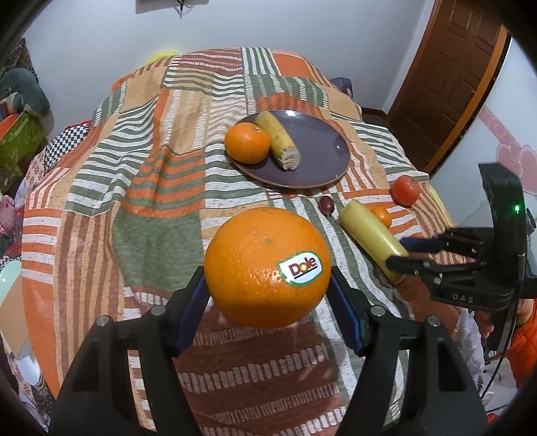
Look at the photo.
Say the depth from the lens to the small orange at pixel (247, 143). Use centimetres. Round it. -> Around 25 centimeters.
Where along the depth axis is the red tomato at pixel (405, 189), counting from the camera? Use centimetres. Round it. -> Around 27 centimeters.
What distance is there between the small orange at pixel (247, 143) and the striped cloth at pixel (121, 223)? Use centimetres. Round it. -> Around 18 centimeters.
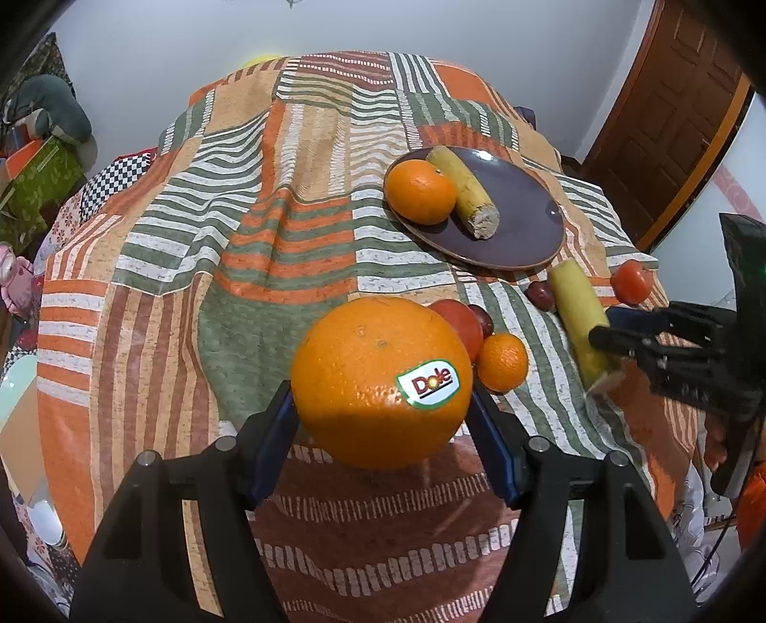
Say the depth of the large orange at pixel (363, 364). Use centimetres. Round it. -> Around 9 centimeters.
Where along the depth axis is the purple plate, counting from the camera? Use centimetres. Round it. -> Around 26 centimeters.
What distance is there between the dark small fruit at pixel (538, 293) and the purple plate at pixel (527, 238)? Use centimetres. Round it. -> Around 7 centimeters.
